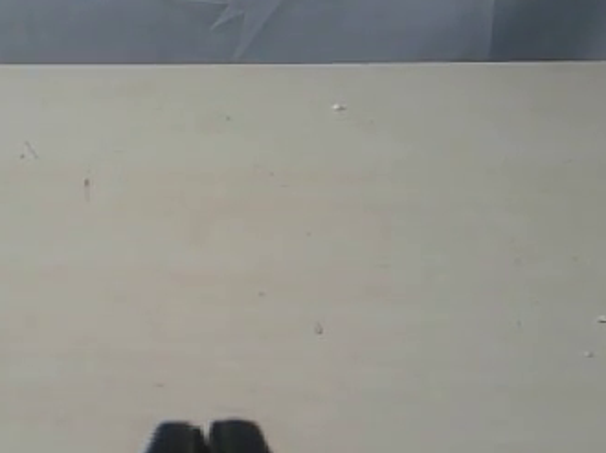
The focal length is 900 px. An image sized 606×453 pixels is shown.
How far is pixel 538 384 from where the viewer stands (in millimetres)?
399

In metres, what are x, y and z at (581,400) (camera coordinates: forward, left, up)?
(0.392, -0.115, -0.073)

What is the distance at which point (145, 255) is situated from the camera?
1.523 ft

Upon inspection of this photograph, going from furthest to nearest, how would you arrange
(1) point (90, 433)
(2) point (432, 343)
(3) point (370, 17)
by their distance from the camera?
(3) point (370, 17) → (2) point (432, 343) → (1) point (90, 433)

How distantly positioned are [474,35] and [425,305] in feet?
1.36

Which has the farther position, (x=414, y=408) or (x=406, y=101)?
(x=406, y=101)

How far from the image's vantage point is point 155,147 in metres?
0.57

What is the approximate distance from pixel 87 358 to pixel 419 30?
19.34 inches

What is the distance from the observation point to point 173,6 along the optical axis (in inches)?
30.09

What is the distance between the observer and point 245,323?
0.42 m

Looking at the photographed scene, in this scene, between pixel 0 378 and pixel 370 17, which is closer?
pixel 0 378

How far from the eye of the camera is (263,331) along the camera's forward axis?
41.8 centimetres

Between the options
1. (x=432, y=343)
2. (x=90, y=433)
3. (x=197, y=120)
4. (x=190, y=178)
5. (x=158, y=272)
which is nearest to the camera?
(x=90, y=433)

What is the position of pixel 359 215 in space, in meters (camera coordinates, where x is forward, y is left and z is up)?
(0.507, -0.031, 0.006)

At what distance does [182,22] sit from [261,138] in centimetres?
23.5

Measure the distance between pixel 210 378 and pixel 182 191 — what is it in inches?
6.35

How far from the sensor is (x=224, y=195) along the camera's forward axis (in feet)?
1.71

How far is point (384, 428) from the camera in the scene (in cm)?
37.0

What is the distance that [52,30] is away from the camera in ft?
2.53

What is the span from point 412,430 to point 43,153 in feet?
0.99

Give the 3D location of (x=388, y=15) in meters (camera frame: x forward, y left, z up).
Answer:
(0.778, -0.071, 0.177)

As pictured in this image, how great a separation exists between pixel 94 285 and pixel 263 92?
250mm
